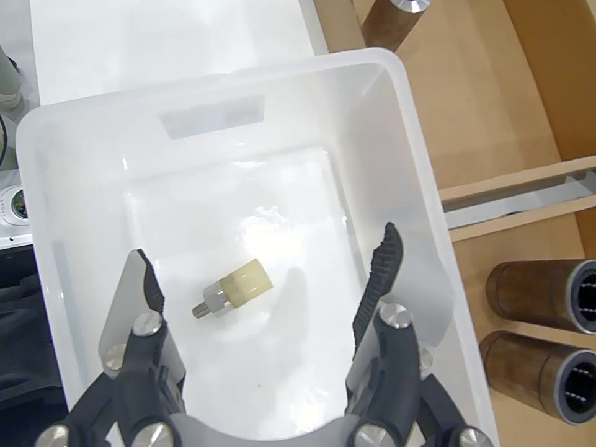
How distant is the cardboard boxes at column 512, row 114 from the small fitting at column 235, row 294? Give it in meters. The distance is about 0.303 meters.
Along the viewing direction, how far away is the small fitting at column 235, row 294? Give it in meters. It's 0.211 meters away.
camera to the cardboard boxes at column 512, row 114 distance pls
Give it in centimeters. I'd estimate 26.8 centimeters.
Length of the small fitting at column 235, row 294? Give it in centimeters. around 6.3 centimeters
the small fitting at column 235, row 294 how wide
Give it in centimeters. 2.4 centimeters
